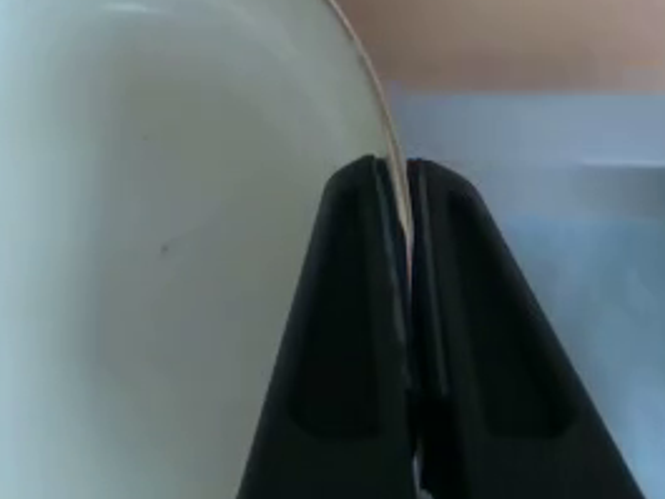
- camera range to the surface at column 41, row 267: 166 mm
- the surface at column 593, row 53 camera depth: 160 mm
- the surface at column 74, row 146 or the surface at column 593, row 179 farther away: the surface at column 593, row 179
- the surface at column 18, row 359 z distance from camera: 163 mm
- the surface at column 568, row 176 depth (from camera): 779 mm
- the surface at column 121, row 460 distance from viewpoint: 157 mm
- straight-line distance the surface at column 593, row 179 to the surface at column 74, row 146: 677 mm
